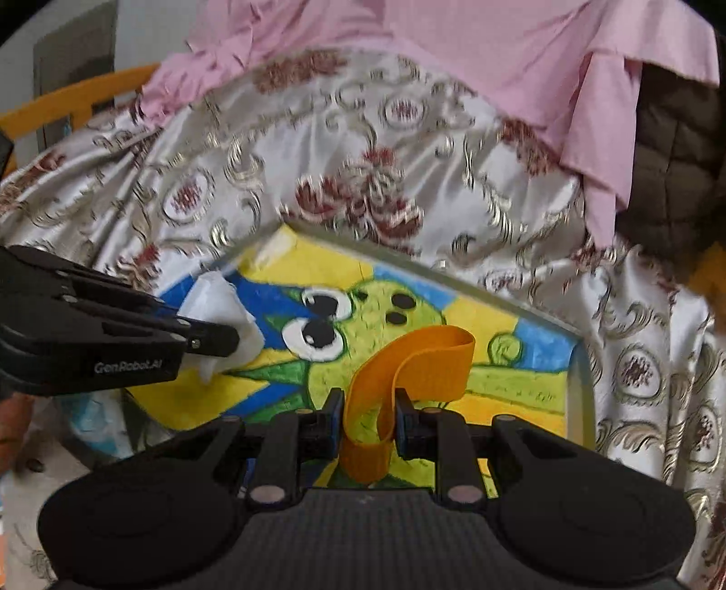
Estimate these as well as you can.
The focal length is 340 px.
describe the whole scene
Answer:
A brightly colored cartoon of a green big-eyed creature lies on a shiny floral bedspread, with pink cloth and some wooden furniture behind it. A black gripper in the foreground has a curled orange strip between its jaws. A second black gripper comes in from the left with a crumpled white piece at its tip.
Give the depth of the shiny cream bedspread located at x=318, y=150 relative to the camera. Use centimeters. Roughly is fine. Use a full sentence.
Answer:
Relative to the camera, the shiny cream bedspread located at x=318, y=150 sits at a depth of 36 cm.
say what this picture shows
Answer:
Two black grippers over a colorful cartoon picture on a patterned bedspread, one with a curled orange strip between its jaws and the other with something white and crumpled.
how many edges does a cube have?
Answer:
A cube has 12 edges.
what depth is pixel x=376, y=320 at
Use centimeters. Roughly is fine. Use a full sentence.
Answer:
Pixel x=376, y=320 is at a depth of 31 cm.
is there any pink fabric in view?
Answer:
Yes, pink fabric is draped across the back.
